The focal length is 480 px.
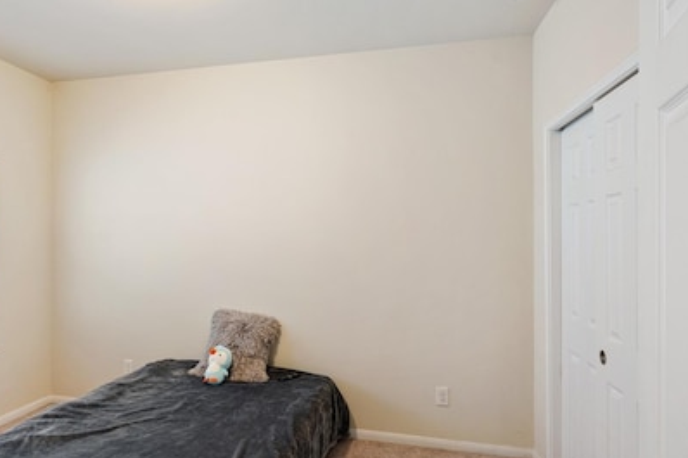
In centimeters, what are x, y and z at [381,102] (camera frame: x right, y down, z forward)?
(22, -85, 339)

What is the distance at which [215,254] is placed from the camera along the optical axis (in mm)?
3531

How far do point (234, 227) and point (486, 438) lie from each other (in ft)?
7.32

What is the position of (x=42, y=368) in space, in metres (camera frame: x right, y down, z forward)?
(-2.48, 1.15, 3.61)

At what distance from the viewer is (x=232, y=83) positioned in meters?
3.54

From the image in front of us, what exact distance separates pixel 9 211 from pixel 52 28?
4.67 feet

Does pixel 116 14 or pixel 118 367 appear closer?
pixel 116 14

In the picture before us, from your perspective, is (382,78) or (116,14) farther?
(382,78)

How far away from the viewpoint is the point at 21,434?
195 centimetres

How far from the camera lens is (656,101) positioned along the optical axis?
85 centimetres

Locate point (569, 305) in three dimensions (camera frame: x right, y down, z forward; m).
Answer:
(1.14, 0.40, 2.65)

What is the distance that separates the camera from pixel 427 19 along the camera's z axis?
117 inches

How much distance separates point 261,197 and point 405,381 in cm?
163

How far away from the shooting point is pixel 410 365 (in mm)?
3300

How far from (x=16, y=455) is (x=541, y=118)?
3.19 metres

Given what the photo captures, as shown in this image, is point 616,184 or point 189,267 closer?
point 616,184

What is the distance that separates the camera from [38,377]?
357 centimetres

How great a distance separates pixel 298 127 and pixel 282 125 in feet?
0.38

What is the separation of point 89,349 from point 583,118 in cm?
375

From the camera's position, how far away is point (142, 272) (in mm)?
3620

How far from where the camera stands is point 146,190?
3618 millimetres

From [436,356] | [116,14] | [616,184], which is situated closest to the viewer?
[616,184]

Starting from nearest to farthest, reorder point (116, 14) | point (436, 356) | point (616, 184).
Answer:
point (616, 184), point (116, 14), point (436, 356)
